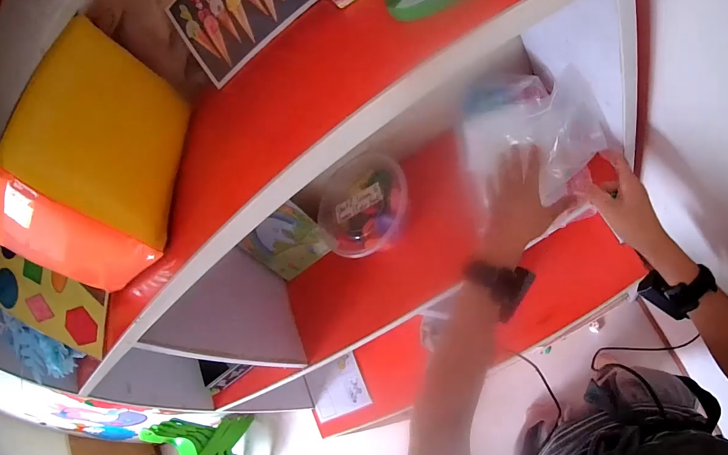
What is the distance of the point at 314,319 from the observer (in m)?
0.69

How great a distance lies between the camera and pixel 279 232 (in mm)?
675

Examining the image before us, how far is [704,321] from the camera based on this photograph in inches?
10.23

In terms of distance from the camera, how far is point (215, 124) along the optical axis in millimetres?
364

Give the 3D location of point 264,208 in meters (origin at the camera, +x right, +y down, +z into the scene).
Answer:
(-0.073, -0.012, 0.264)

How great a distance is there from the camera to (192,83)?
1.395ft

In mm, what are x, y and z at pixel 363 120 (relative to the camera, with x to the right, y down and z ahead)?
(-2, -65, 226)

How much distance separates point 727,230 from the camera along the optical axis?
269 mm

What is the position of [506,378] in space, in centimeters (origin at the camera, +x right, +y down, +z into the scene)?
(59.3, 69.3, 149.8)

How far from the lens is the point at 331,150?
239 mm

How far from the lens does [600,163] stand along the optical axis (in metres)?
0.38

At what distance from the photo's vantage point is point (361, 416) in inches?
38.52
